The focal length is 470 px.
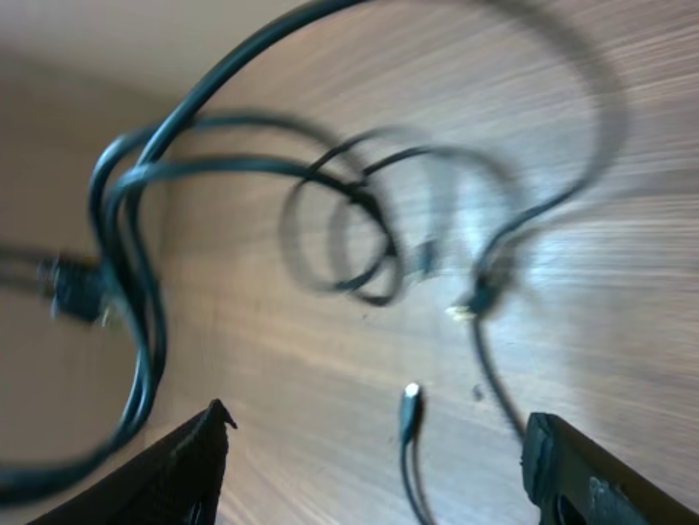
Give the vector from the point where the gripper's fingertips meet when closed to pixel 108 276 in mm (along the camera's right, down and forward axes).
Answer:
(-108, -29, 112)

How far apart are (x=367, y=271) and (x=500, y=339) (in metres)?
0.148

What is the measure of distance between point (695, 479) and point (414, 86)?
0.337 m

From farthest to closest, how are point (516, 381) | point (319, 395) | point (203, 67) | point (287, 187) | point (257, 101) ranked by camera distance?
point (203, 67), point (257, 101), point (287, 187), point (319, 395), point (516, 381)

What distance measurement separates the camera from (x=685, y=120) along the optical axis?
239mm

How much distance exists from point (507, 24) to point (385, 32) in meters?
0.140

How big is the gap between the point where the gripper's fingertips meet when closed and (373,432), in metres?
0.331

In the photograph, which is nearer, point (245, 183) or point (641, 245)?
point (641, 245)

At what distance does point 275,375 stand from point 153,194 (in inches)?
19.47

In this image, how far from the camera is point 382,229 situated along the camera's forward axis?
1.369 ft

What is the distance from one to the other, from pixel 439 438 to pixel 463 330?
0.276 ft

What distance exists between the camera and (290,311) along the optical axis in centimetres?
52.5

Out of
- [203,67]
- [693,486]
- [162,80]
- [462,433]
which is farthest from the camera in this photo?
[162,80]

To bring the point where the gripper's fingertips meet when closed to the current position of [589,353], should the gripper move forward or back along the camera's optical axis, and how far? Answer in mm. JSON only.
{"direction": "forward", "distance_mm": 174}

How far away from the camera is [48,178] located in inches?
30.81

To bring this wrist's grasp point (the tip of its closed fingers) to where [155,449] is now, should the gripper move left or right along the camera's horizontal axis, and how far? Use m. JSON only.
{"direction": "left", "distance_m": 0.037}

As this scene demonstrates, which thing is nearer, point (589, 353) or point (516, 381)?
point (589, 353)

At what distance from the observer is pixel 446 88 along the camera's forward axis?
0.375 meters

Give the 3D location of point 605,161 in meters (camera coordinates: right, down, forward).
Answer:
(0.153, -0.060, 0.271)

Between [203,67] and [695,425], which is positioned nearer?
[695,425]

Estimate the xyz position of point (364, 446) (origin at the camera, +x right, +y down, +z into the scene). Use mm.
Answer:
(14, 161, 413)

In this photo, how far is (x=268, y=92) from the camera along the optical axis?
60.9 cm

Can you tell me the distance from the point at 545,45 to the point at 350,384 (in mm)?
316

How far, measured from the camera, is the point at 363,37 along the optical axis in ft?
1.525

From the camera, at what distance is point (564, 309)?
0.283m

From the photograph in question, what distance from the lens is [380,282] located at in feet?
1.365

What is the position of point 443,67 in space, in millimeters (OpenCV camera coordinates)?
(77, -158, 379)
